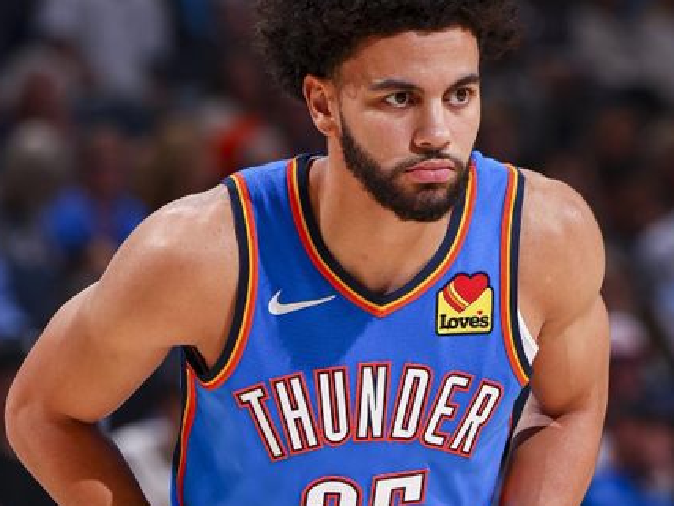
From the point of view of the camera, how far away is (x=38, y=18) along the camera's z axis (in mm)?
23678

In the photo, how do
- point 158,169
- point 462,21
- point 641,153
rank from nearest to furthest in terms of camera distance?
point 462,21 < point 158,169 < point 641,153

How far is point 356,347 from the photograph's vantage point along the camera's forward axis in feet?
24.1

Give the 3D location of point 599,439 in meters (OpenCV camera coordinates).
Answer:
(0.48, 0.34, 8.02)

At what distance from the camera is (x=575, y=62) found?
83.9 feet

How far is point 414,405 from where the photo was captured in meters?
7.32

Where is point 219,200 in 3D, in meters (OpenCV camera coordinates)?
(-0.20, -0.09, 7.41)

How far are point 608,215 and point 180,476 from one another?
51.5 ft

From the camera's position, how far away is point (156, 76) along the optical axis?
2390 cm

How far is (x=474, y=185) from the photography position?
762cm

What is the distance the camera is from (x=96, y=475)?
296 inches

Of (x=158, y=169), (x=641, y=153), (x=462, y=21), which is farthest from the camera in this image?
(x=641, y=153)

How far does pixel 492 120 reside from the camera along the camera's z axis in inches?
860

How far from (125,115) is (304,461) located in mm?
15534

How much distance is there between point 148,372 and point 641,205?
15.7 metres

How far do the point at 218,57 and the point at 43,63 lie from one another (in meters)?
2.28

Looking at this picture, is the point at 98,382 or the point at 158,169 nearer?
the point at 98,382

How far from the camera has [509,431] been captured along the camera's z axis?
7.67 metres

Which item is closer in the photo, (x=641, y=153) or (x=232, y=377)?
(x=232, y=377)

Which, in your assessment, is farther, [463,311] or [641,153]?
[641,153]

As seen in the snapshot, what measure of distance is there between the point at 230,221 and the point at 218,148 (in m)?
13.0

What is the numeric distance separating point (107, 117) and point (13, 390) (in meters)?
15.0

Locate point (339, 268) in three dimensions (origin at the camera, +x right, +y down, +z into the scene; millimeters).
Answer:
(4, 26, 7402)
